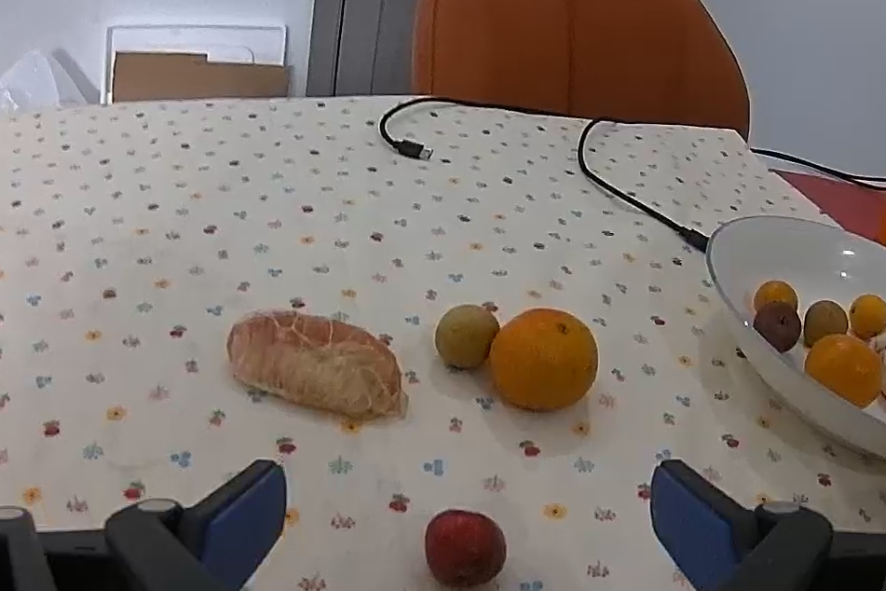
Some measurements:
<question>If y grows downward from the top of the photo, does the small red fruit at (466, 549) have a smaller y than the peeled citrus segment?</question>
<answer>no</answer>
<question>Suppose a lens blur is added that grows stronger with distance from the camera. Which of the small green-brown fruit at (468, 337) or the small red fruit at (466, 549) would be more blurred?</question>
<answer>the small green-brown fruit</answer>
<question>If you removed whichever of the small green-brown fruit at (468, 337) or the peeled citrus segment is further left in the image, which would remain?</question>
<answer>the small green-brown fruit</answer>
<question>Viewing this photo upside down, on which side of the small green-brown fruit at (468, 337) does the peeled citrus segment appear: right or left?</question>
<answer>right</answer>
